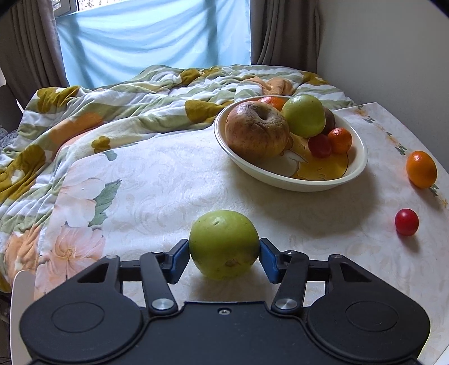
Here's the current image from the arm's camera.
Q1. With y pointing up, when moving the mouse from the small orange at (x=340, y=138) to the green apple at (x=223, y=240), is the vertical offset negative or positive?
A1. negative

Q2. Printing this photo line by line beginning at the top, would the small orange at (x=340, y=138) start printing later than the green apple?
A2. no

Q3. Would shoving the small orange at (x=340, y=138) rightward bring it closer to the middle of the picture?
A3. no

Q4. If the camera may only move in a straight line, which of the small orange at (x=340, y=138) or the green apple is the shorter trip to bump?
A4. the green apple

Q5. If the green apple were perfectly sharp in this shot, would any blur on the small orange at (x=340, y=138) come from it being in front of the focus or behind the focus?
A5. behind the focus

